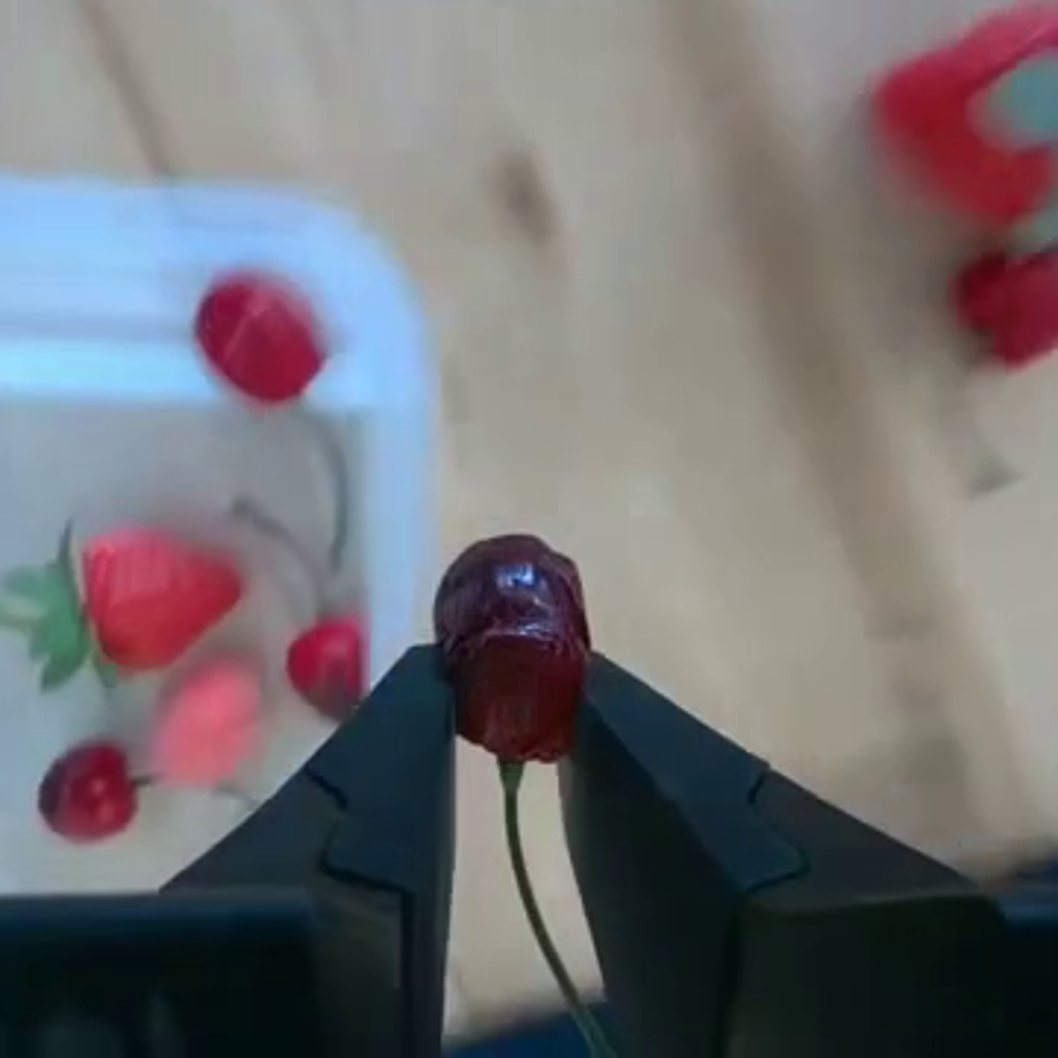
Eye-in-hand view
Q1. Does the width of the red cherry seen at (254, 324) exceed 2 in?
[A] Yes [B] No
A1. [B] No

